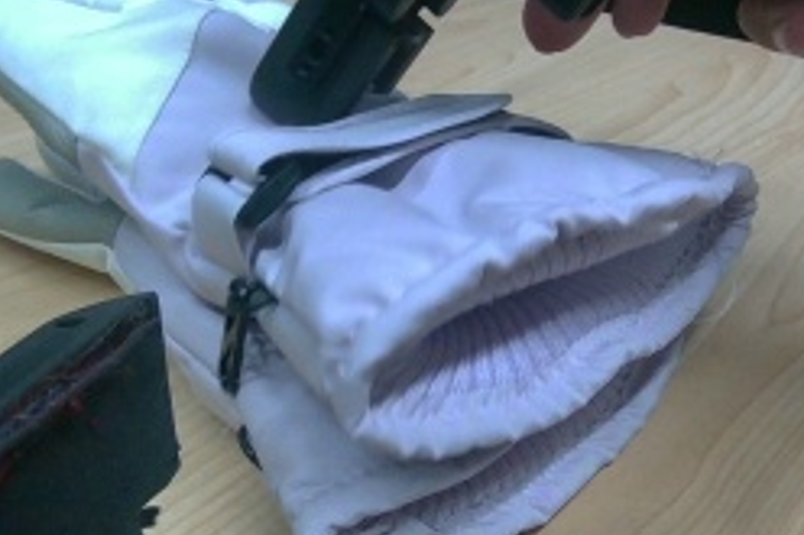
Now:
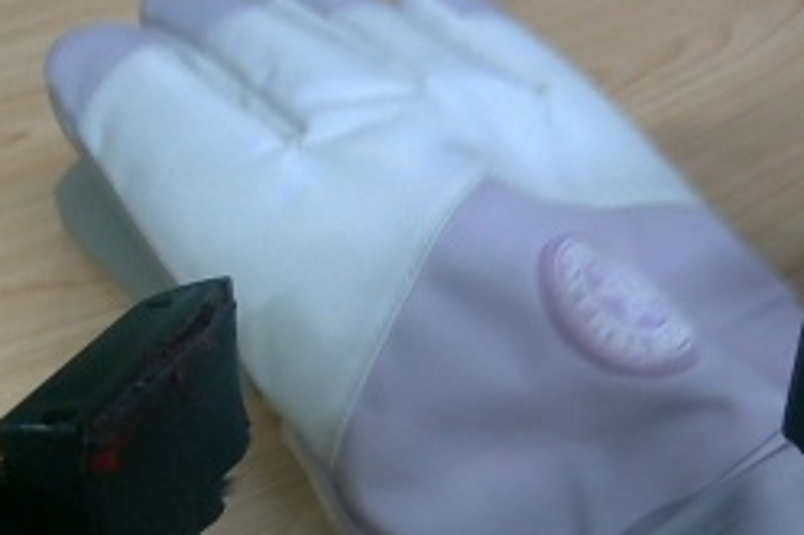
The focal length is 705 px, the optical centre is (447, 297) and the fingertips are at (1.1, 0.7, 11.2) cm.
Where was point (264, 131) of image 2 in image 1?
[89, 9]
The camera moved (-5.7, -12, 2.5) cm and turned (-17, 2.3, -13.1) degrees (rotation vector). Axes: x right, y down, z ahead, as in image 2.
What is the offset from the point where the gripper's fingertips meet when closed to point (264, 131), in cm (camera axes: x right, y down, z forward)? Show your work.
Same point in image 1: (89, 9)
Lens distortion: small
Without the rotation = (89, 9) rotated by (17, -2.3, 13.1) degrees = (90, -393)
Disparity in y = -393 - 131 = -524 px
Pixels from centre = -393 - 297 = -690 px
Depth = (focal length * move down - pixels from centre * move ahead) / disparity = (705 * (-12) - (-690) * 2.5) / (-524) = (-8460 - (-1725)) / (-524) = -6735 / (-524) = 12.9 cm
Right of the camera = (x - centre x) * depth / focal length = (264 - 447) * 12.9 / 705 = -3.3 cm
Down from the camera = (y - centre y) * depth / focal length = (131 - 297) * 12.9 / 705 = -3.0 cm
From the fingertips = (right, down, depth) - fingertips = (-3.3, -3.0, 12.9) - (1.1, 0.7, 11.2) = (-4.4, -3.7, 1.7) cm
Between the fingers? no
